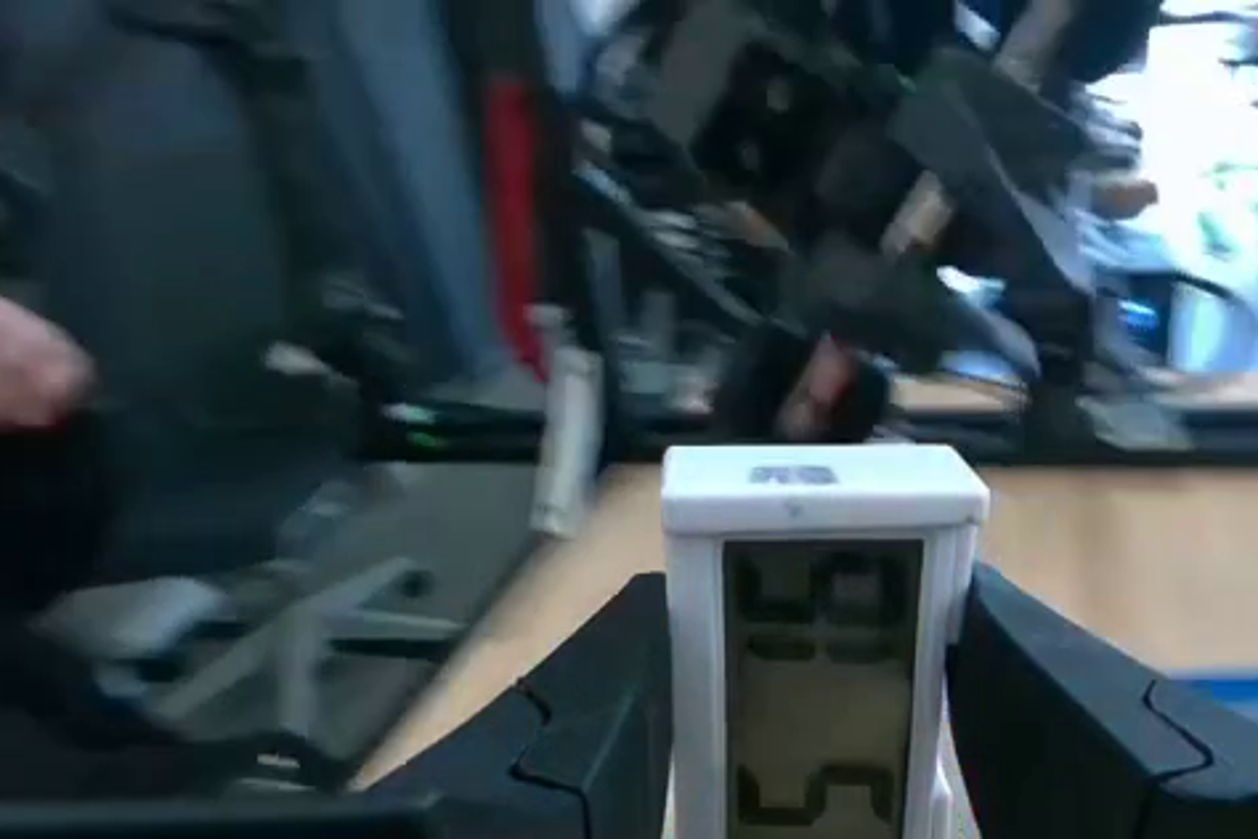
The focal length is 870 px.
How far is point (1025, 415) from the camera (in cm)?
66.4
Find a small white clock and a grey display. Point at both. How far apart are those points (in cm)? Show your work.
Small white clock: at (818, 532), depth ≈ 9.4 cm
Grey display: at (818, 614), depth ≈ 9.9 cm
Difference across the image ≈ 1.0 cm
Depth difference = 9.9 - 9.4 = 0.5 cm
Distance = √(difference across the image² + depth difference²) = √(1.0² + 0.5²) = 1.1 cm
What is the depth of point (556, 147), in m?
0.63
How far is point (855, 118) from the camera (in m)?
0.26
